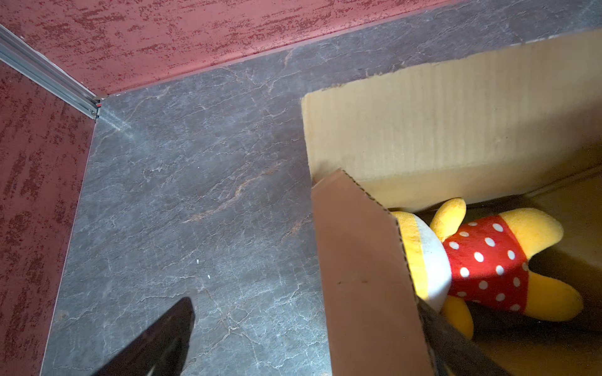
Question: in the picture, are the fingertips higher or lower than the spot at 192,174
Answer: lower

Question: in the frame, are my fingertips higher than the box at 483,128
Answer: no

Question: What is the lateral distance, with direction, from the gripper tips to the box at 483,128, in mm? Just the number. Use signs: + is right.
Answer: 128

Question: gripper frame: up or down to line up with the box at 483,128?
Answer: up

